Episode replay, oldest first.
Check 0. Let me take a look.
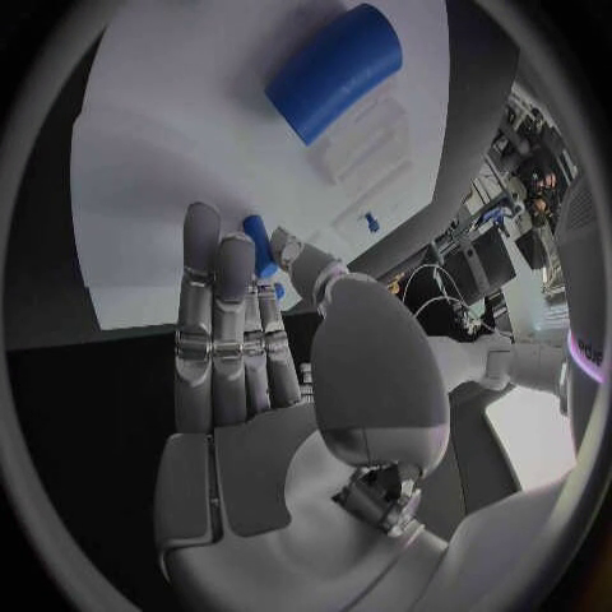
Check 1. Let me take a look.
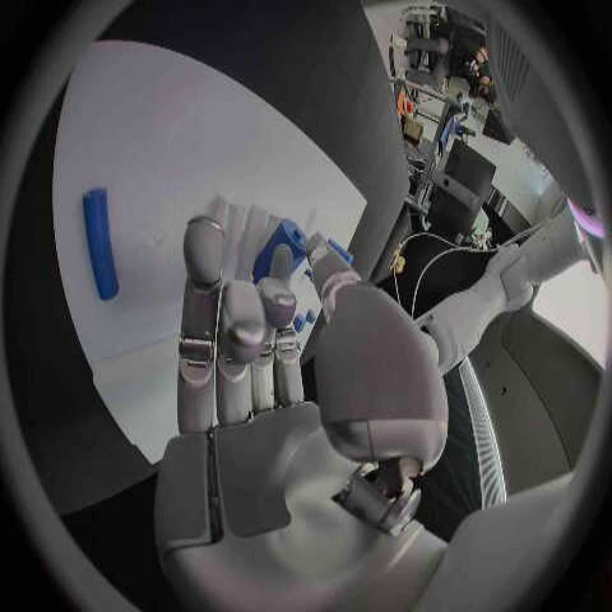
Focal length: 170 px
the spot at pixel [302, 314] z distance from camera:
30.3 centimeters
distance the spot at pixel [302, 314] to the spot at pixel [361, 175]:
21.3 centimeters
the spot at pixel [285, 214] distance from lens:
16.2 centimeters
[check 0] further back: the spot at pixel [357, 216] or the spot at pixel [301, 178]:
the spot at pixel [357, 216]
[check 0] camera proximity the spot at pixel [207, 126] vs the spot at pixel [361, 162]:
the spot at pixel [207, 126]
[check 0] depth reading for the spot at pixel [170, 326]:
23.0 centimeters
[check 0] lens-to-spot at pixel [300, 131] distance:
6.6 centimeters
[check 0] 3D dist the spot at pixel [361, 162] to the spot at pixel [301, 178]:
5.8 centimeters
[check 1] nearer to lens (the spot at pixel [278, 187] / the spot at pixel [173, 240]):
the spot at pixel [173, 240]
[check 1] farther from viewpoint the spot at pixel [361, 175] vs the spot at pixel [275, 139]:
the spot at pixel [361, 175]
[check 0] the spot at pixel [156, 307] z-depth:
16.7 centimeters
